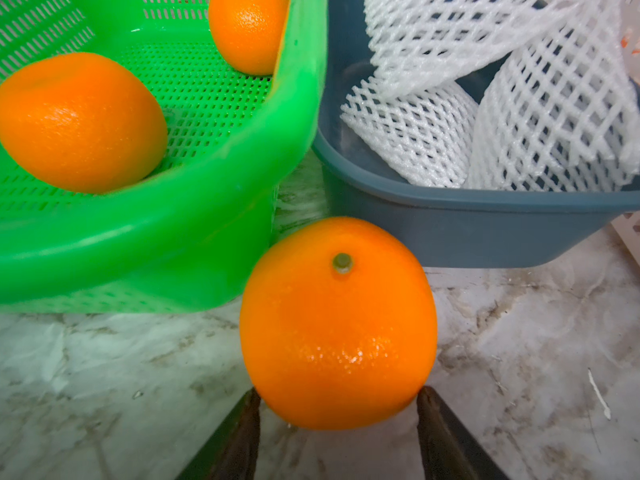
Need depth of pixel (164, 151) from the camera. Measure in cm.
18.5 cm

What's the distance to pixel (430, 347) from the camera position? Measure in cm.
8.0 cm

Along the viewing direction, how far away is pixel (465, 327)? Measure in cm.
12.6 cm

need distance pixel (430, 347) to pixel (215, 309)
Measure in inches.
4.0 in

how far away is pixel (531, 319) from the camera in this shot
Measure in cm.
12.7 cm

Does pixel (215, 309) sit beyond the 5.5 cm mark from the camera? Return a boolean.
True

